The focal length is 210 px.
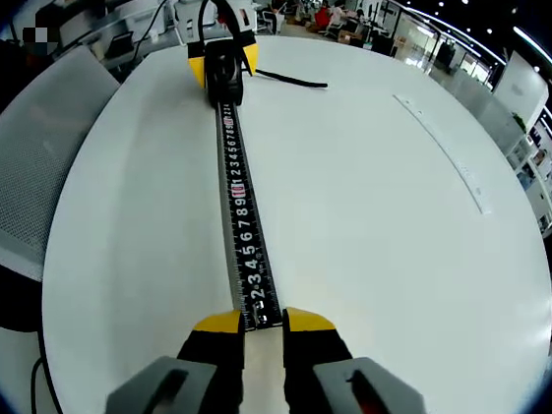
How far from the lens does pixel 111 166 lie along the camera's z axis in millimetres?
183

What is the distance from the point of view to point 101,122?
23.1cm

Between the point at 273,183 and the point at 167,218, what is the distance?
0.321 feet

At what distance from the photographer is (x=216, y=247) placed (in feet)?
0.493

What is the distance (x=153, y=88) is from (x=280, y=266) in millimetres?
368

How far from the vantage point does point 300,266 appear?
0.149 meters

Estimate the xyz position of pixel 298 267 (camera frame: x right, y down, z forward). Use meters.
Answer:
(0.017, 0.045, 0.148)

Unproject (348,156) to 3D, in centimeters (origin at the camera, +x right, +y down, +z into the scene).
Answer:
(8.1, -5.6, 21.8)

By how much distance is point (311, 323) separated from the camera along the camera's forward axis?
3.45 inches

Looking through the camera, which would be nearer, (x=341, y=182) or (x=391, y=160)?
(x=341, y=182)

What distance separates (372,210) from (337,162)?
63 mm

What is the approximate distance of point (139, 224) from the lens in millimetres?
152

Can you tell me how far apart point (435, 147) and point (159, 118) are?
0.433 m

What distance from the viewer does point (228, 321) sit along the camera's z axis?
0.284ft

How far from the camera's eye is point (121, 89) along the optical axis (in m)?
0.294

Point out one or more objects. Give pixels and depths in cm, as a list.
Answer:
- case [222,68]: 20.4 cm
- numbered blade [239,207]: 15.3 cm

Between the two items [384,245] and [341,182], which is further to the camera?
[341,182]

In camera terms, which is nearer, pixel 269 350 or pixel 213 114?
pixel 269 350
